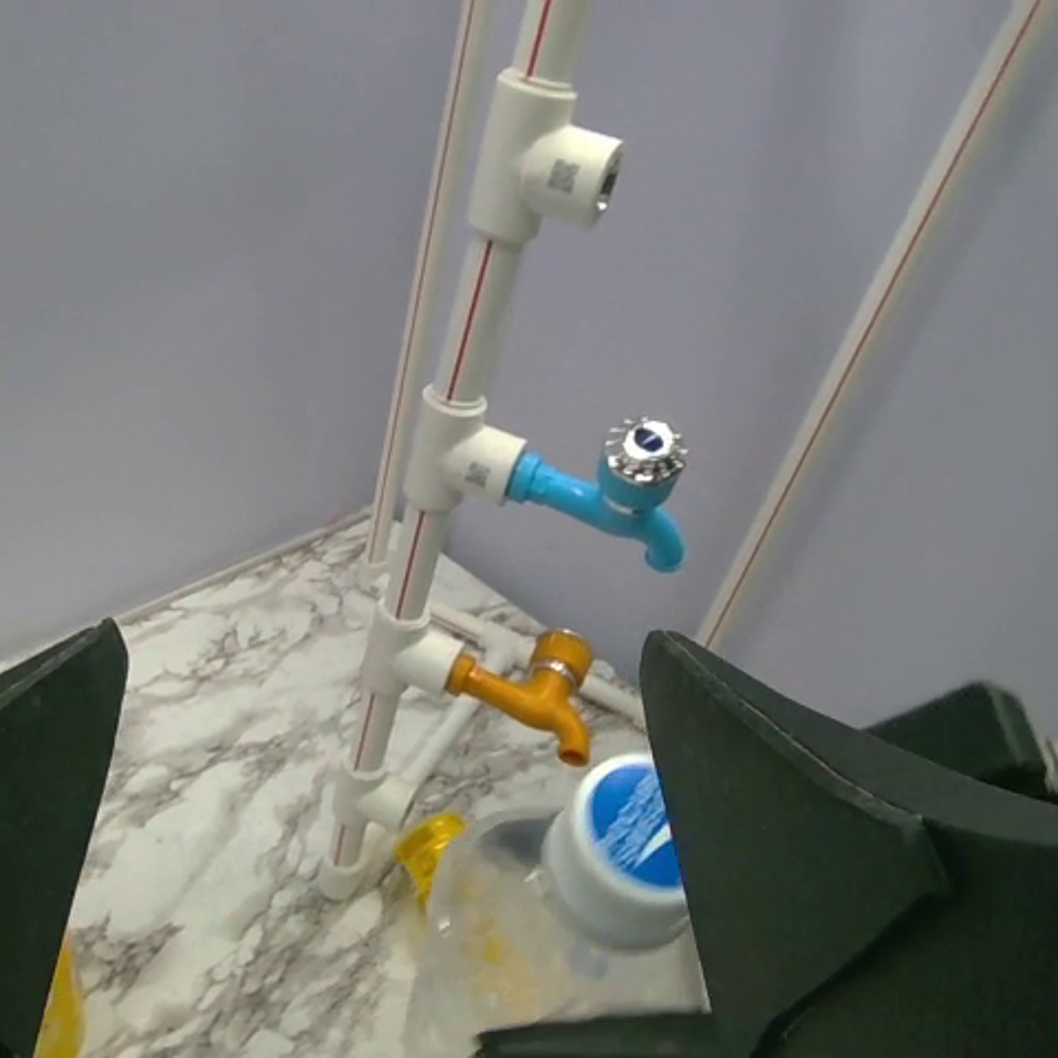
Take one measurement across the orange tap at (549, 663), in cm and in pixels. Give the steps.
Physical size ≈ 6.7 cm
Opposite edges: (516, 719), (569, 632)
Size in the image = sqrt((569 - 516)^2 + (719 - 632)^2) = 102 px
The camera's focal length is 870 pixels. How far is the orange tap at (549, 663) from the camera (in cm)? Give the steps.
Depth = focal length * physical size / size in the image = 870 * 6.7 / 102 = 57.1 cm
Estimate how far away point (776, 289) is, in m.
0.787
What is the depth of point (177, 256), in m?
0.769
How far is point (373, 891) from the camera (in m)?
0.736
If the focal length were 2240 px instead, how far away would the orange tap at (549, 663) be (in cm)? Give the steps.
Depth = focal length * physical size / size in the image = 2240 * 6.7 / 102 = 147.1 cm
